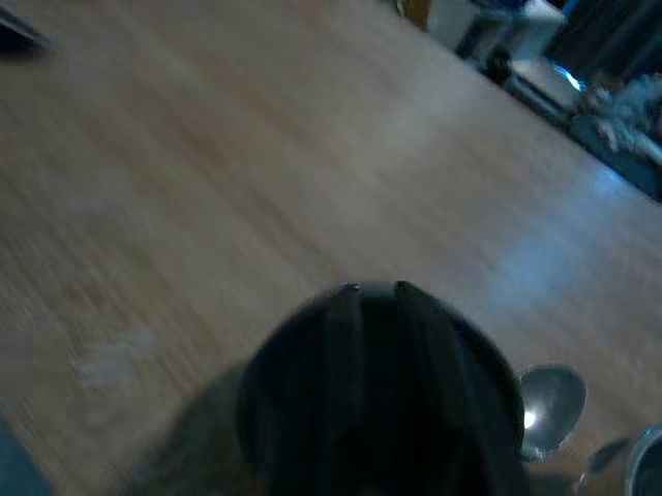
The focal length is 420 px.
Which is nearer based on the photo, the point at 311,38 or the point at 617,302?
the point at 617,302

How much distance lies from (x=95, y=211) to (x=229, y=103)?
0.139 meters

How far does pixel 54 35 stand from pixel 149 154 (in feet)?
0.393

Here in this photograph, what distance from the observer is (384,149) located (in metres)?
0.344

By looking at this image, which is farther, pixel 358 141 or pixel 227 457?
pixel 358 141

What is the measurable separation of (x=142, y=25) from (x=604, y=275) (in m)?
0.427

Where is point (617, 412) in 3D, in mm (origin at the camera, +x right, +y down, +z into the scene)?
(171, 101, 249)

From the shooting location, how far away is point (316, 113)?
1.114 ft

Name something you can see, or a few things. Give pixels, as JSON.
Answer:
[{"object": "bowl", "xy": [309, 414]}]

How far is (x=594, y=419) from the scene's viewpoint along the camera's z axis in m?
0.237

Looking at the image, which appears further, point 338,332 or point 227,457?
point 227,457

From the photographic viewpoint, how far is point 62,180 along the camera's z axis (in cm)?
20.4

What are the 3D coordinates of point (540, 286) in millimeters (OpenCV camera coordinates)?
(152, 32, 302)

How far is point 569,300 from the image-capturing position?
307 mm

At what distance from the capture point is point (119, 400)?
15.2 centimetres

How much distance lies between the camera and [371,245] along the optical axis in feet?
0.855

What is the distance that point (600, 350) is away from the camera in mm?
282

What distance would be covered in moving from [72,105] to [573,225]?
409 mm
